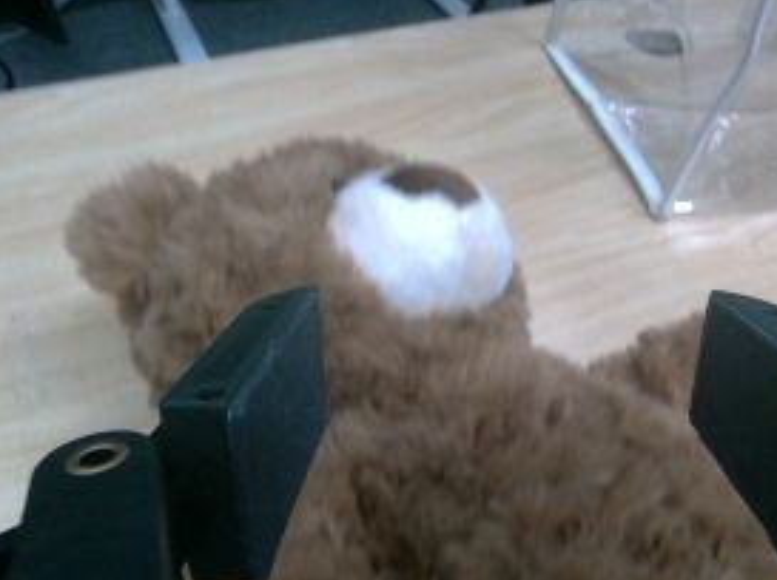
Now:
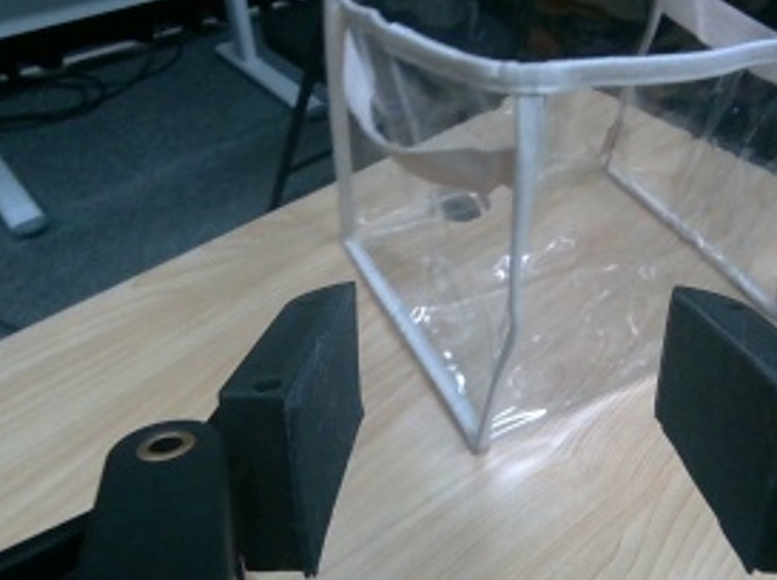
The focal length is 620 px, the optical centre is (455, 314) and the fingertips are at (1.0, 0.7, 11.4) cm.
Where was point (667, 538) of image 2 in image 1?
out of view
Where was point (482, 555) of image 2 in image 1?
[651, 293]
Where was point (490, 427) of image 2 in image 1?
[672, 205]
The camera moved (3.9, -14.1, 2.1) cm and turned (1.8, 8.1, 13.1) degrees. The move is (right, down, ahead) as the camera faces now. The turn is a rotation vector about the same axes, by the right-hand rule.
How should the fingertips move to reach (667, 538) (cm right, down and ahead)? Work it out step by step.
Same point in image 1: out of view, so can't triangulate
Estimated depth ≈ 32.1 cm
Right of the camera = (x − centre x) × depth / focal length = (667 − 455) × 32.1 / 620 = 11.0 cm
Down from the camera = (y − centre y) × depth / focal length = (538 − 314) × 32.1 / 620 = 11.6 cm
From the fingertips = (right, down, depth) − fingertips = (11.0, 11.6, 32.1) − (1.0, 0.7, 11.4) = (10.0, 10.9, 20.7) cm
Between the fingers? no
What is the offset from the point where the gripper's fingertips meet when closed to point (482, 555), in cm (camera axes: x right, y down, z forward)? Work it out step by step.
Same point in image 1: (651, 293)
Lens distortion: small
Without the rotation = (651, 293) rotated by (-1.8, -8.1, -13.1) degrees = (551, 280)
Disparity in y = 280 − 555 = -275 px
Pixels from centre = 280 − 314 = -34 px
Depth = (focal length × move down − pixels from centre × move ahead) / disparity = (620 × (-14.1) − (-34) × 2.1) / (-275) = (-8742 − (-71.4)) / (-275) = -8670.6 / (-275) = 31.5 cm
Right of the camera ≈ 1.4 cm
Down from the camera ≈ 12.4 cm
From the fingertips = (right, down, depth) − fingertips = (1.4, 12.4, 31.5) − (1.0, 0.7, 11.4) = (0.4, 11.7, 20.1) cm
Between the fingers? no
